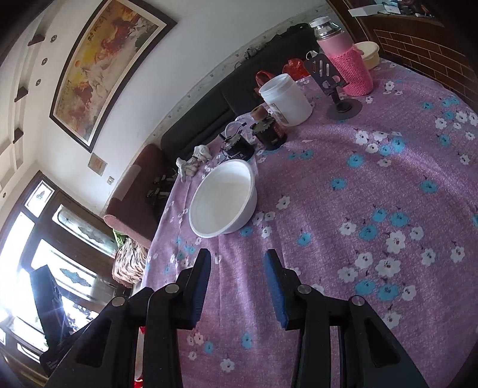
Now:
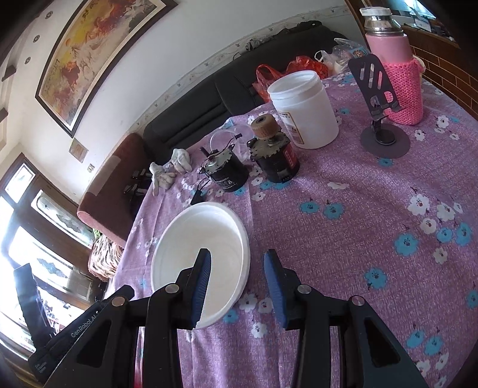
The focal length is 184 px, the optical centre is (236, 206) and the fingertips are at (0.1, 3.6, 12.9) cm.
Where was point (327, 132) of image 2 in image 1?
[303, 113]
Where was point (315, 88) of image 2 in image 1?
[288, 84]
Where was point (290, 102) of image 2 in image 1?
[273, 96]
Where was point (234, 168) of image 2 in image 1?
[244, 146]
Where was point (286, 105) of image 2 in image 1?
[271, 98]
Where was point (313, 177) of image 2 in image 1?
[294, 140]
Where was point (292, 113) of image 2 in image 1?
[276, 103]
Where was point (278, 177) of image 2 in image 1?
[272, 145]
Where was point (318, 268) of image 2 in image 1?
[300, 186]
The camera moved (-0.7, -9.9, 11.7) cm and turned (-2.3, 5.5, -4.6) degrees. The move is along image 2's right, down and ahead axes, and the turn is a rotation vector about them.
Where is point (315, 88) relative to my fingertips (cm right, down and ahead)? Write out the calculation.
Same point in image 1: (288, 84)
Lens distortion: large, but it mostly cancels out here
Without the rotation = (288, 84) rotated by (2.3, -5.5, 4.6) degrees = (280, 80)
Parallax in x = 280 − 315 = -35 px
Pixels from centre = 280 − 236 = 44 px
Depth = (focal length × move right − pixels from centre × move ahead) ÷ parallax = (184 × (-0.7) − 44 × 11.7) ÷ (-35) = (-128.8 − 514.8) ÷ (-35) = -643.6 ÷ (-35) = 18.4 cm
Right of the camera ≈ 10.1 cm
Down from the camera ≈ -15.1 cm
From the fingertips = (right, down, depth) − fingertips = (10.1, -15.1, 18.4) − (0.1, 3.6, 12.9) = (10.0, -18.7, 5.5) cm
Between the fingers? no
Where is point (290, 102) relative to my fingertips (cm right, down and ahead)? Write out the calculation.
Same point in image 1: (273, 96)
Lens distortion: too large to triangulate
Depth ≈ 20.8 cm
Right of the camera ≈ 7.2 cm
Down from the camera ≈ -13.7 cm
From the fingertips = (right, down, depth) − fingertips = (7.2, -13.7, 20.8) − (0.1, 3.6, 12.9) = (7.1, -17.3, 7.9) cm
Between the fingers? no
